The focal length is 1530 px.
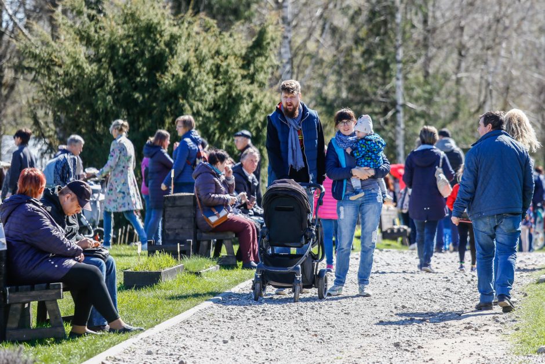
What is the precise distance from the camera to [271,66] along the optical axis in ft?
130

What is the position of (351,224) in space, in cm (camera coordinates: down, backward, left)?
(50, -1783, -91)

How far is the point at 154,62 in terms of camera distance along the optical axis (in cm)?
3394

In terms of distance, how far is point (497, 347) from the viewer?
12281 mm

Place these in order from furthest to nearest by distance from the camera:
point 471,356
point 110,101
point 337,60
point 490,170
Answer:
1. point 337,60
2. point 110,101
3. point 490,170
4. point 471,356

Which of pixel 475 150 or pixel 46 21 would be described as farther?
pixel 46 21

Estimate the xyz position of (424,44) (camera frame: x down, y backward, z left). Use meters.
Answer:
(-5.69, -63.69, -6.33)

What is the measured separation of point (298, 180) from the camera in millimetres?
17469

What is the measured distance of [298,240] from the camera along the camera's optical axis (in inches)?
653

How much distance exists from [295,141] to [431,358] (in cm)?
561

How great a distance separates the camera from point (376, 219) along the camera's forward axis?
17.8 metres

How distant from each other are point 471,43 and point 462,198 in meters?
58.9

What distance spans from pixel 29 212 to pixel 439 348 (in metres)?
3.56

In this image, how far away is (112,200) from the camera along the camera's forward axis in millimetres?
26656

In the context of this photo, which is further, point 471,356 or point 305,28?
point 305,28

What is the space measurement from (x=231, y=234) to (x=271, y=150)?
211 inches

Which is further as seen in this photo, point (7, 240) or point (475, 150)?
point (475, 150)

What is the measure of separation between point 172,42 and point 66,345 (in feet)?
71.6

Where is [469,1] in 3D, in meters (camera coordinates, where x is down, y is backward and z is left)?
(-7.97, -67.69, -8.72)

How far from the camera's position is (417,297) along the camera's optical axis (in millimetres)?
18109

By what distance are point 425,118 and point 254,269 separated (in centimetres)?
3882

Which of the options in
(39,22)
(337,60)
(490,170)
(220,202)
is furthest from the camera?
(337,60)

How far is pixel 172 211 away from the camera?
895 inches
